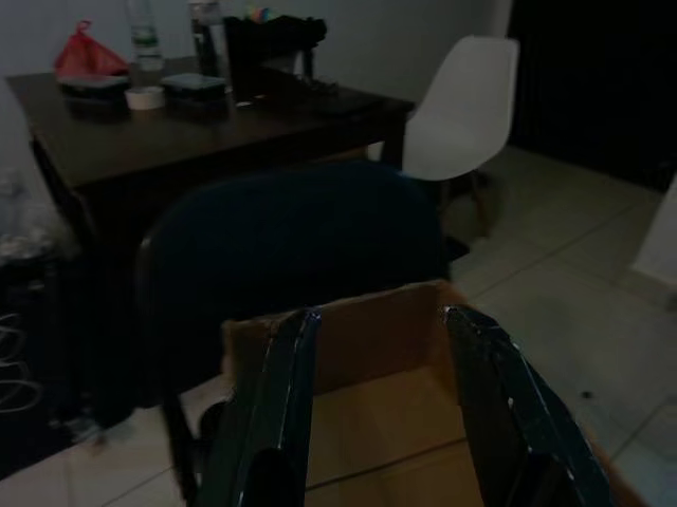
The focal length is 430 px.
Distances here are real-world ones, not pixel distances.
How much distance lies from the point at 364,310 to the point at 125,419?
0.81 m

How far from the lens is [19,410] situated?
1.05 meters

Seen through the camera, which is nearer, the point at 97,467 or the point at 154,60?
the point at 97,467

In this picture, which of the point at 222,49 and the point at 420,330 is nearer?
the point at 420,330

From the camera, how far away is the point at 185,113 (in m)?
0.89

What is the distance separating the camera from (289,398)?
0.07 metres

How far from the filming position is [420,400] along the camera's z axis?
62.7cm

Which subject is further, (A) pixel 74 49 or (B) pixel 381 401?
(A) pixel 74 49

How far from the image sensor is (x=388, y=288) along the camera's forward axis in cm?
60.5

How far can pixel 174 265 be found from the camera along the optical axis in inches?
19.88

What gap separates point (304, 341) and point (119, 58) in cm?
135.8

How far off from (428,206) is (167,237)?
0.34 metres

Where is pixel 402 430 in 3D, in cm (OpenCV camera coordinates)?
(8.0, 24.1, 59.0)

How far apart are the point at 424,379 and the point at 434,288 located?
0.494ft

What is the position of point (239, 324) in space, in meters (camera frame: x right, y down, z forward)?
(-0.127, 0.089, 0.536)

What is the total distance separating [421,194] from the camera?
610mm

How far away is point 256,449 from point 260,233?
1.596 ft

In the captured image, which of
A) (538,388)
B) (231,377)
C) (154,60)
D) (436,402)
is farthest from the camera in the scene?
(154,60)

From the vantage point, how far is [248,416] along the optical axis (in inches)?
2.79

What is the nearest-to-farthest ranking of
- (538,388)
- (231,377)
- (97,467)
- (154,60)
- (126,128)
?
(538,388) < (231,377) < (126,128) < (97,467) < (154,60)

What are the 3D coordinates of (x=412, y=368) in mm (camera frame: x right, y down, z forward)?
(106, 179, 675)

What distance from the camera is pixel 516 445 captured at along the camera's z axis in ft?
0.23

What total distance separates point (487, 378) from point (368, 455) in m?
0.54
